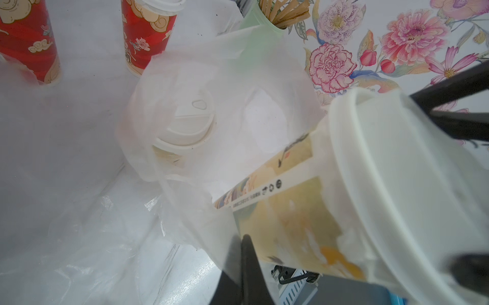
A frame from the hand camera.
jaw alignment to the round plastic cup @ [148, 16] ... 129 mm left; 134 mm up
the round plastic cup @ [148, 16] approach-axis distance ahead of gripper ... 225 mm
